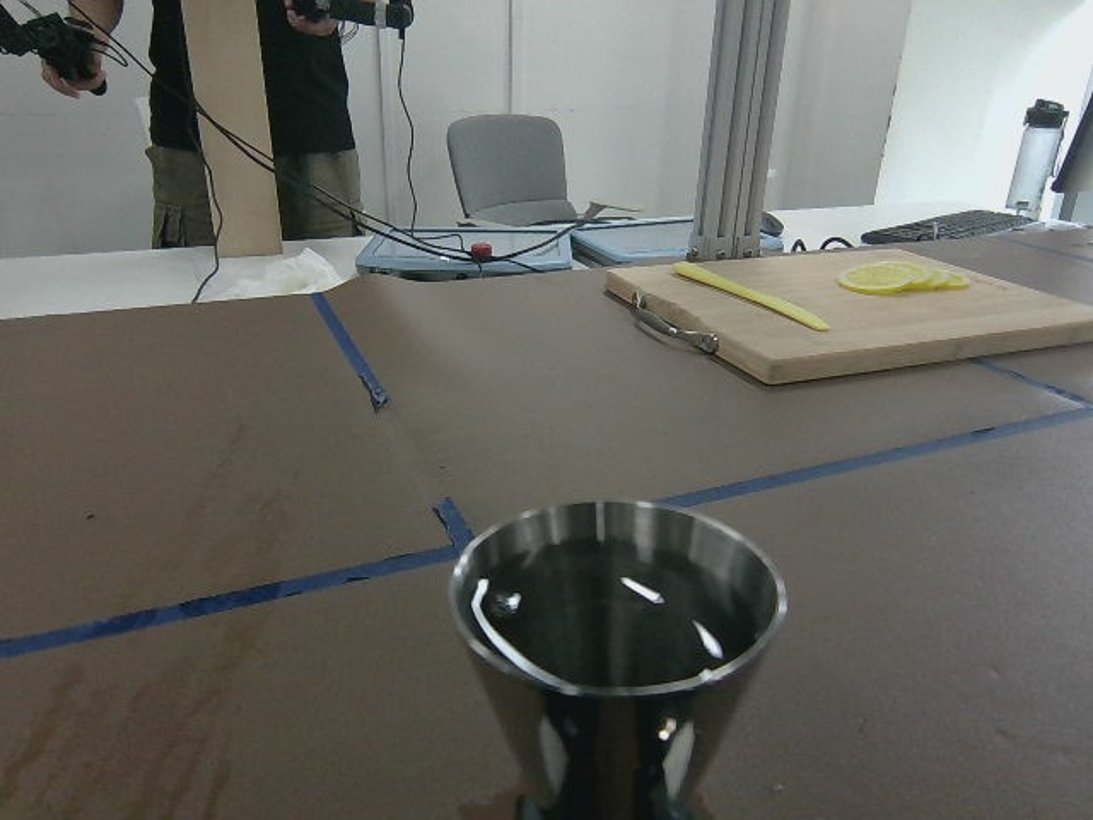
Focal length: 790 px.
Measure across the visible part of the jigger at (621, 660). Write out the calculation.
True size ~ 6.1 cm
Edge pixels: (472, 660), (755, 660)
Apparent size = 755 - 472 = 283 px
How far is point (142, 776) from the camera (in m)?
0.223
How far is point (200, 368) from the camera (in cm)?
50.5
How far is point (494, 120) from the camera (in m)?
2.196
